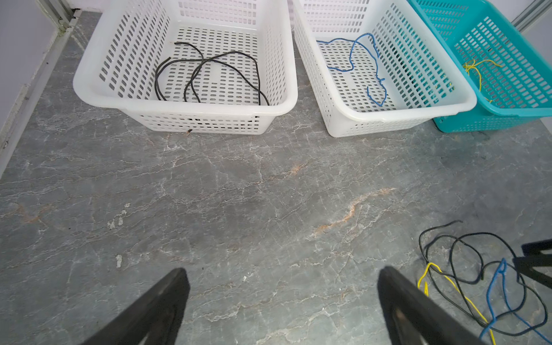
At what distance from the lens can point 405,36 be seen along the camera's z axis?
421mm

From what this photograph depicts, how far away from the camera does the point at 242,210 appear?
297 millimetres

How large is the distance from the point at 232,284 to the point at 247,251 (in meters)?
0.041

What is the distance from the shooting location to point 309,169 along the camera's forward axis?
0.342 metres

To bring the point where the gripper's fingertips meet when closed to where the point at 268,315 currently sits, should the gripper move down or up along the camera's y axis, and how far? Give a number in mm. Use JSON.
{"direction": "down", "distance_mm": 124}

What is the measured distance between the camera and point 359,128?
0.338m

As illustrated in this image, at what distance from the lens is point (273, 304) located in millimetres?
254

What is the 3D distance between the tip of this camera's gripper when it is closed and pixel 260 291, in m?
0.194

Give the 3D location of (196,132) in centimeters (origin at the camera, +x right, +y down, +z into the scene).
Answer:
(-14.4, -6.0, 33.6)

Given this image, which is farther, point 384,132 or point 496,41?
point 496,41

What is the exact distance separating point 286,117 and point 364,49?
0.305 m

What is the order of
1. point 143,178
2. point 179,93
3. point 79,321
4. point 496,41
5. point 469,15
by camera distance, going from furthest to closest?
point 469,15, point 496,41, point 179,93, point 143,178, point 79,321

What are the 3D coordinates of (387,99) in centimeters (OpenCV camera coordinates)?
(24.0, -14.7, 43.4)

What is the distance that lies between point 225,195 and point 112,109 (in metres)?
0.241

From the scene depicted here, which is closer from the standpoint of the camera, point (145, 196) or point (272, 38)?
point (145, 196)

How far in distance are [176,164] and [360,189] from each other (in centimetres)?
31.1

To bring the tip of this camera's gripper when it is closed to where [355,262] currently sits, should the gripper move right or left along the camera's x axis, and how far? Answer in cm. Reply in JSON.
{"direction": "right", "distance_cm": 11.4}

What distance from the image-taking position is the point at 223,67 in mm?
397

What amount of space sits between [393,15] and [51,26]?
0.742 metres

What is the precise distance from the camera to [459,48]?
0.550 m

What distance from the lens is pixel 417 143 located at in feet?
1.334

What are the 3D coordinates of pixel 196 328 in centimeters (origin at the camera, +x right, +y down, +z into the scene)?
(-10.0, 17.9, 23.3)

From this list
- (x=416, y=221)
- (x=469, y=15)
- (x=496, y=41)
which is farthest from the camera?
(x=469, y=15)

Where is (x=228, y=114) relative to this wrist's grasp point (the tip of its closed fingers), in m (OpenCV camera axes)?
(-0.061, -0.114, 0.142)

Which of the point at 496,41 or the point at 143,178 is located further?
the point at 496,41

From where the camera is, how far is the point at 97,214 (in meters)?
0.265

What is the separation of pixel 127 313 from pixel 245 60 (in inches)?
17.25
